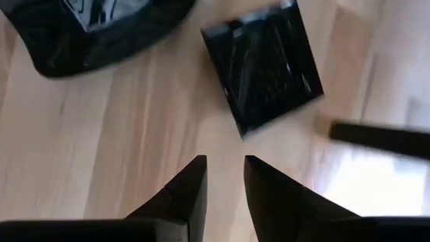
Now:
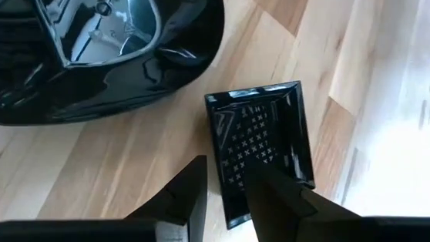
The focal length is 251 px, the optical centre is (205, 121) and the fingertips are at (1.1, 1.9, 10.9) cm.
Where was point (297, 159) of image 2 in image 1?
[306, 80]
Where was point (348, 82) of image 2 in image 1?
out of view
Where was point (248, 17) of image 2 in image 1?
out of view
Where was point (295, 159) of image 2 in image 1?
[305, 80]
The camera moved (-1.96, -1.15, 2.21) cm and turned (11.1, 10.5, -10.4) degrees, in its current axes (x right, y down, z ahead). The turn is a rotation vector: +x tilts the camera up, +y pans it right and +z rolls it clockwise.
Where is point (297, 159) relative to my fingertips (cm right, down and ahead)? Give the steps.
Same point in image 1: (306, 80)
Lens distortion: small
Corrected for the turn = (306, 80) rotated by (-11.1, -10.5, 10.4) degrees = (256, 143)
Shift in x = 256 − 297 = -41 px
Pixels from centre = 256 − 205 = 51 px
Depth = (focal length × move right − pixels from centre × move ahead) ÷ shift = (251 × (-1.96) − 51 × 2.21) ÷ (-41) = (-491.96 − 112.71) ÷ (-41) = -604.67 ÷ (-41) = 14.7 cm
Right of the camera = (x − centre x) × depth ÷ focal length = (297 − 205) × 14.7 ÷ 251 = 5.4 cm
Down from the camera = (y − centre y) × depth ÷ focal length = (159 − 121) × 14.7 ÷ 251 = 2.2 cm
From the fingertips = (right, down, depth) − fingertips = (5.4, 2.2, 14.7) − (1.1, 1.9, 10.9) = (4.3, 0.3, 3.8) cm
If I closed now, would that point be between the fingertips? no
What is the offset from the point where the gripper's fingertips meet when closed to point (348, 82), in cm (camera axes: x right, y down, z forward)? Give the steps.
Same point in image 1: out of view, so can't triangulate
Depth by eye ≈ 18.7 cm
Right of the camera = (x − centre x) × depth ÷ focal length = (348 − 205) × 18.7 ÷ 251 = 10.7 cm
Down from the camera = (y − centre y) × depth ÷ focal length = (82 − 121) × 18.7 ÷ 251 = -2.9 cm
From the fingertips = (right, down, depth) − fingertips = (10.7, -2.9, 18.7) − (1.1, 1.9, 10.9) = (9.6, -4.8, 7.8) cm
If I closed now, would that point be between the fingertips? no
